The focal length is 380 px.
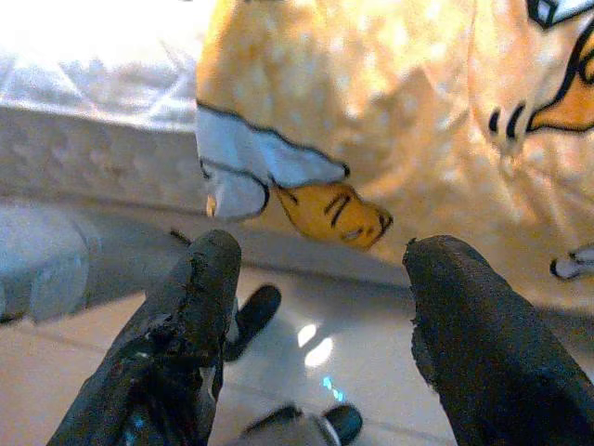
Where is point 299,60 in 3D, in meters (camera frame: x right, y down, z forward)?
(0.001, -0.129, 0.301)

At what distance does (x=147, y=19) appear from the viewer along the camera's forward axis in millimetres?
344

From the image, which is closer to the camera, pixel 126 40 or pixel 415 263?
pixel 415 263

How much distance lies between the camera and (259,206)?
0.449 meters

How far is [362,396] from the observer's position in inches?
27.01

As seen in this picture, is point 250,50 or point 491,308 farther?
point 250,50

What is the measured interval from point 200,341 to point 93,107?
42.7 centimetres

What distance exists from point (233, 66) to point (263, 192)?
147mm

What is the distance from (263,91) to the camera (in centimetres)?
32.5

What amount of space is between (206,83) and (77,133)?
0.796 ft

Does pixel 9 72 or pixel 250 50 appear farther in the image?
pixel 9 72

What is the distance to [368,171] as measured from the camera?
0.347 meters

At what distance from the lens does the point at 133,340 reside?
61mm

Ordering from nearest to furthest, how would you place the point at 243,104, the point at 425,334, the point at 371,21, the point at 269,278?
the point at 425,334 < the point at 371,21 < the point at 243,104 < the point at 269,278

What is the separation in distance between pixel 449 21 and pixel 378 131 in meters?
0.091

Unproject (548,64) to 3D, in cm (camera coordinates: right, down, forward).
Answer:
(16.6, -10.4, 24.6)

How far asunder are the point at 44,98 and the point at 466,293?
50.2 cm

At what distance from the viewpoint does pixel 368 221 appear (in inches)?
16.38

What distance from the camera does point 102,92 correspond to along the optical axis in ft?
1.283

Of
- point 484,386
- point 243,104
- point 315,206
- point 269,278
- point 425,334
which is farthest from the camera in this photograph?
point 269,278

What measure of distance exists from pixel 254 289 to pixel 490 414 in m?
0.758

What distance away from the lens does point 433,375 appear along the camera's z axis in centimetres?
8.4

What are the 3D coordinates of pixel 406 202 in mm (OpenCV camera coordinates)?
(105, -18, 360)
